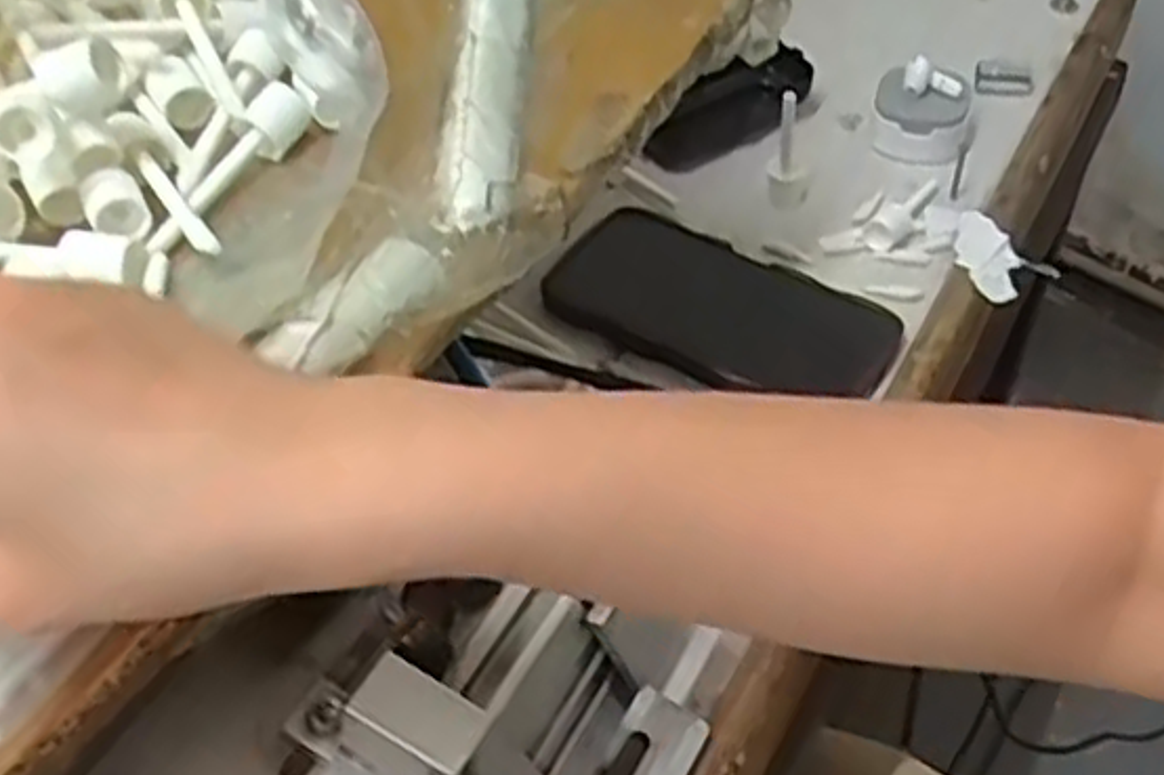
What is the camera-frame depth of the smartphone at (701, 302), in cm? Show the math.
Edge pixels: (562, 253), (881, 383)
Physical size across the line of sight ≈ 17.0 cm
Apparent size = √((881 - 562)² + (383 - 253)²) = 344 px
Focal length ≈ 1190 px
Distance from the camera = focal length × physical size / apparent size = 1190 × 17.0 / 344 = 58.8 cm
